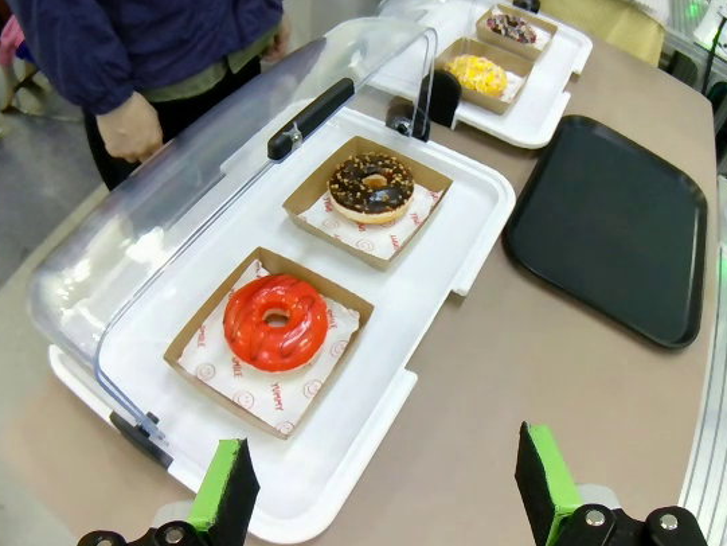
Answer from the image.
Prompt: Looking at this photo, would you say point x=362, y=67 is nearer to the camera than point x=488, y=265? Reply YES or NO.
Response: YES

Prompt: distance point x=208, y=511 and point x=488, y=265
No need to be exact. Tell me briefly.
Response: Best guess: 45cm.

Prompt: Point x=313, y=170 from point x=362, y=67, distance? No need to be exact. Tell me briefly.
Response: About 20cm apart.

